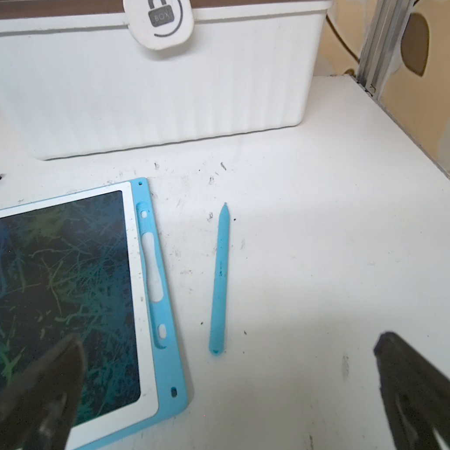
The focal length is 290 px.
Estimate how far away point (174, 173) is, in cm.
29.9
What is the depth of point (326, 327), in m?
0.19
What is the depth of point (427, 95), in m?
0.40
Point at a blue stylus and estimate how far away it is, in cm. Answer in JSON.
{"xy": [218, 302], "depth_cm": 19.8}
